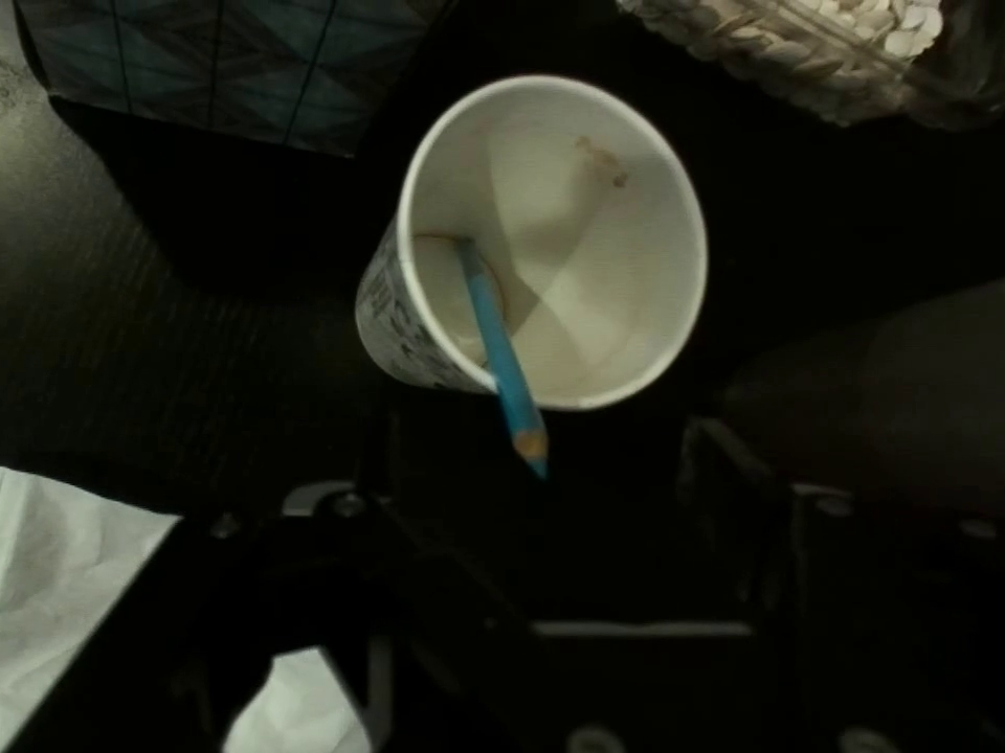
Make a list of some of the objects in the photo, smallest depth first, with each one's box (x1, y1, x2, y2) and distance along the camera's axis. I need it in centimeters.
blue colored pencil: [455, 238, 549, 480], 15.5 cm
patterned tissue box: [17, 0, 454, 155], 23.4 cm
white paper cup: [356, 76, 707, 410], 24.8 cm

